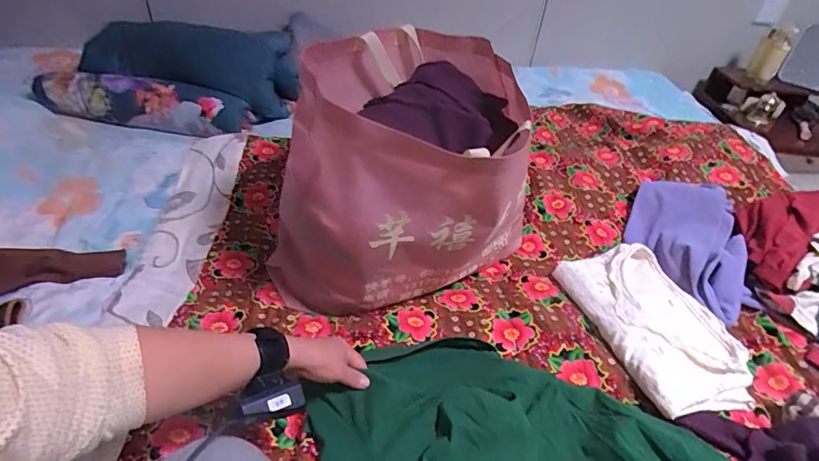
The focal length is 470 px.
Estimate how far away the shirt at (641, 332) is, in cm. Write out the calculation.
Edges: (596, 255), (734, 410)
Physical size ≈ 31.7 cm
Size in the image = √((734 − 596)² + (410 − 255)²) = 208 px
Distance from the camera = focal length × physical size / size in the image = 470 × 31.7 / 208 = 71.6 cm
